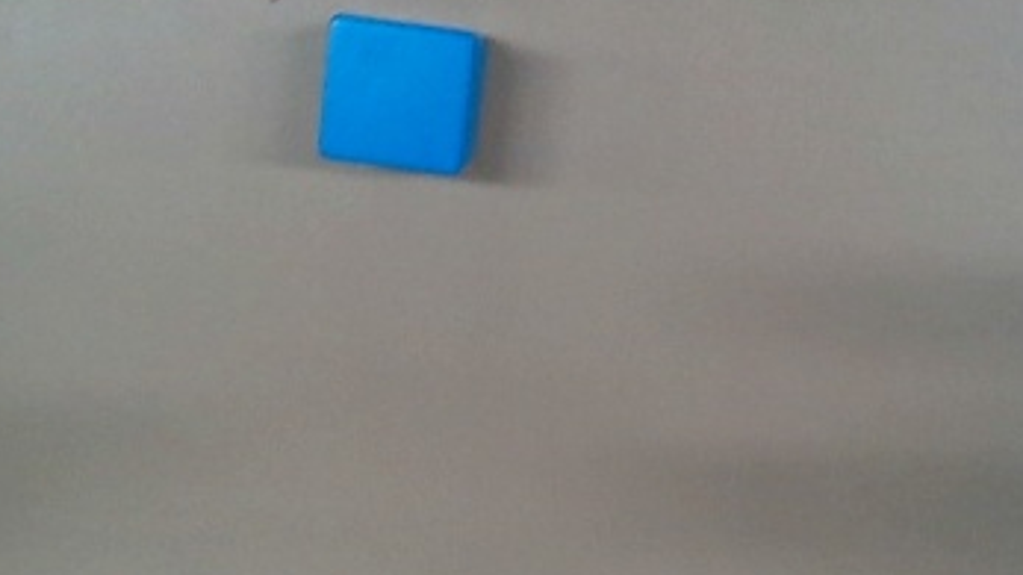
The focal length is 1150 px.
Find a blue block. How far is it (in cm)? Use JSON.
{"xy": [405, 81], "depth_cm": 38.3}
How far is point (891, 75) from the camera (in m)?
0.433
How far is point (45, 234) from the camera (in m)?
0.447
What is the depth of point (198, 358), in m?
0.457
